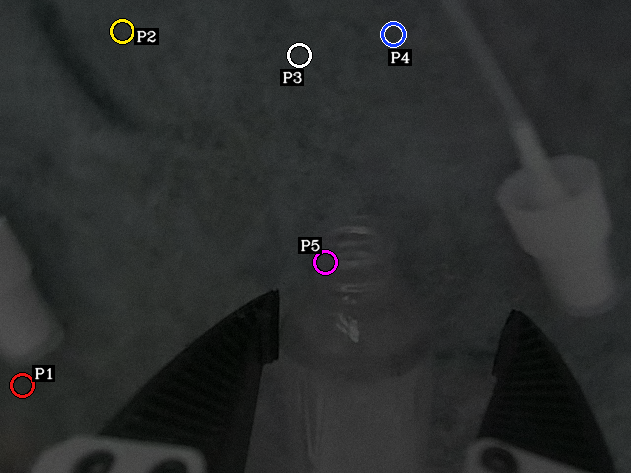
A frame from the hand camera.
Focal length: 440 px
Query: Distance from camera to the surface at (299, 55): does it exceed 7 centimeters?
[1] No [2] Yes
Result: [2]
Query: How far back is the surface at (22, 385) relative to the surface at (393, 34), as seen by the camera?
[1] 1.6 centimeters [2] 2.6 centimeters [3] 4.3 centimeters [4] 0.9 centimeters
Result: [3]
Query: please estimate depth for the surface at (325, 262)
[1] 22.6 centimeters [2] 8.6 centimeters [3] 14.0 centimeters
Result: [3]
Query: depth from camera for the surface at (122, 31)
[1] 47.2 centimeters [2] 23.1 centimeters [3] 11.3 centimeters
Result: [3]
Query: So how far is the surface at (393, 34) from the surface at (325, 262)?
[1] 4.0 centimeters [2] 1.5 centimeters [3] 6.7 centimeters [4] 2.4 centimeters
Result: [3]
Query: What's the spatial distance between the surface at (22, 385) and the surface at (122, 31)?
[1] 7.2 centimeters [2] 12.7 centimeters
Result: [2]
